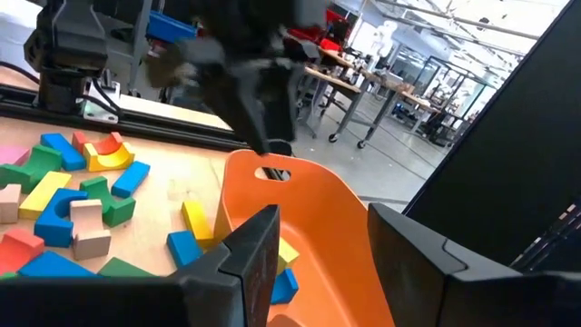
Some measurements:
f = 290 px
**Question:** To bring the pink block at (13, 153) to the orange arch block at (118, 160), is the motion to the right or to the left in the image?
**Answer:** right

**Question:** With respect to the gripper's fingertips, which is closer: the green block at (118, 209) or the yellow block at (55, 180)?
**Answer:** green block

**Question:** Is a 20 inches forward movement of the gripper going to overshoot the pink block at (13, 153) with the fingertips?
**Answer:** yes

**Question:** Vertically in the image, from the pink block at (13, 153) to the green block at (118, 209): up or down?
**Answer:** down

